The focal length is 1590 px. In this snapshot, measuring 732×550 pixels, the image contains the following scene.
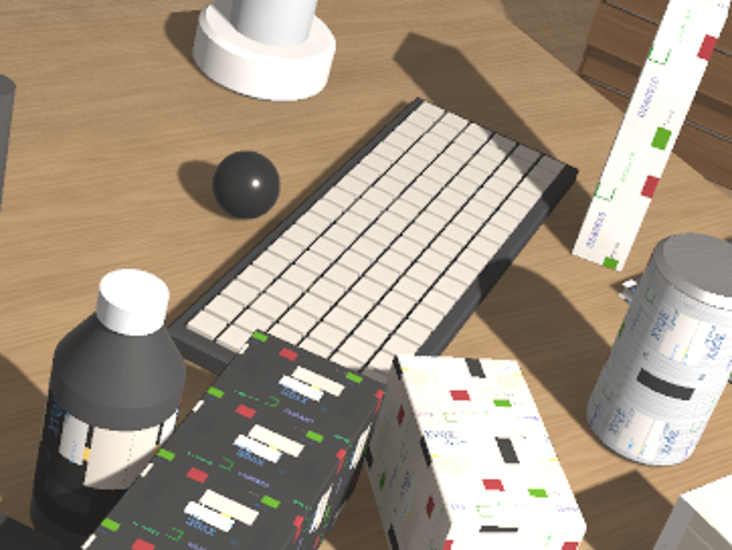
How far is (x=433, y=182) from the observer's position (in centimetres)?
105.2

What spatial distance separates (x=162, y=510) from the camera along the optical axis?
0.674 meters

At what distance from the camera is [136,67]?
111.4 centimetres

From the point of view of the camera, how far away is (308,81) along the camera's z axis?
3.677ft

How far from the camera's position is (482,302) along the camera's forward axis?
98.5 cm

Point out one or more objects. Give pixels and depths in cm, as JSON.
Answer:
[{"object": "box", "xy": [211, 540], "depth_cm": 66.6}, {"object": "can", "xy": [676, 348], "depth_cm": 84.2}, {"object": "ball", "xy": [245, 185], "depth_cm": 96.6}, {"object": "bottle", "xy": [106, 407], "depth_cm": 68.5}]

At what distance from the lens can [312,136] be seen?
1096 millimetres

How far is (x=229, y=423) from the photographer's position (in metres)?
0.728

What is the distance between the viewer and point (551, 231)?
107.1 cm
